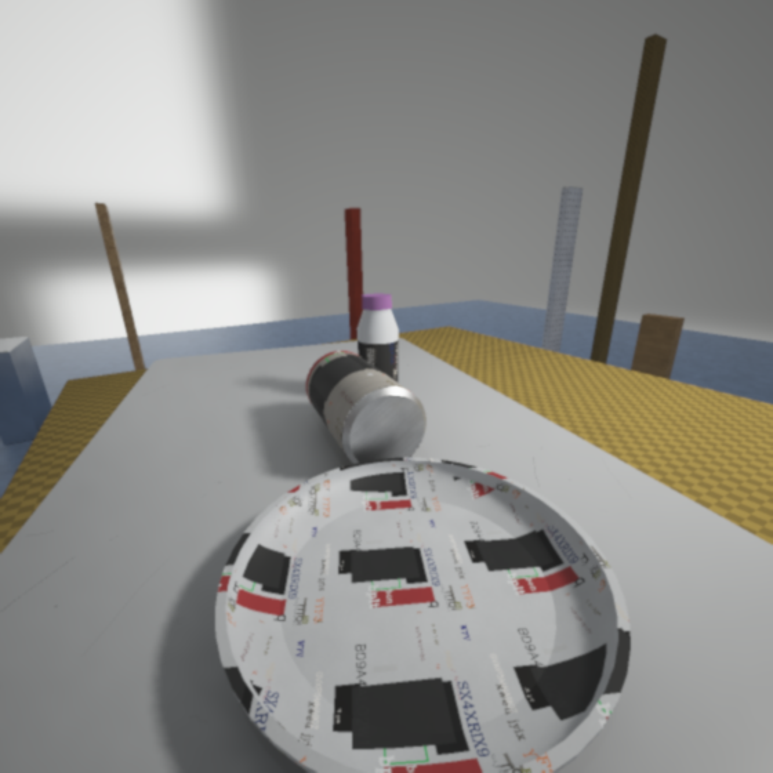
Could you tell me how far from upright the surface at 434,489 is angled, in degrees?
64

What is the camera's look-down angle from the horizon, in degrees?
20

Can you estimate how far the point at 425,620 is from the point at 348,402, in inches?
6

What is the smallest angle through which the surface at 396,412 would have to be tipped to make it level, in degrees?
90

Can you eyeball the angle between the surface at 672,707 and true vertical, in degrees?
90

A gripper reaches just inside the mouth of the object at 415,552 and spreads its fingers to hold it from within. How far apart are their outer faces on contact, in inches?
7

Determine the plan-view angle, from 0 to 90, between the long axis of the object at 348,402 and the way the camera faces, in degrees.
23

